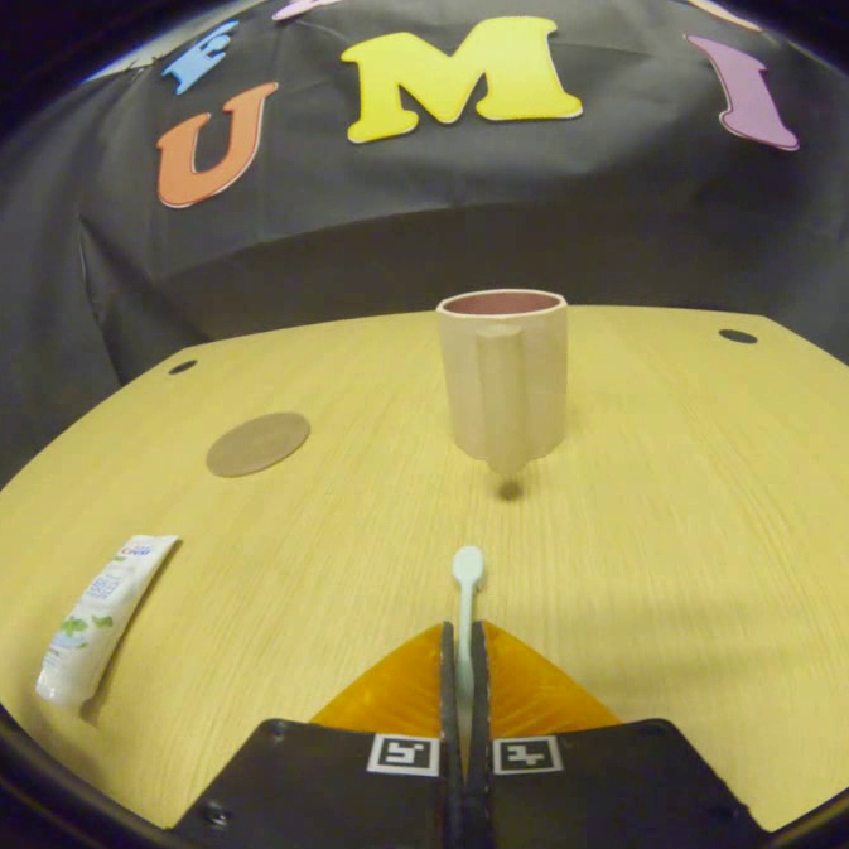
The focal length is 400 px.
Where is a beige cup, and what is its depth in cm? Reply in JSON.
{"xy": [501, 326], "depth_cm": 18.8}
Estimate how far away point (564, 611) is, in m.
0.163
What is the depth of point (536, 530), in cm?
20.7
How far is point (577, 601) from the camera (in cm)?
16.6
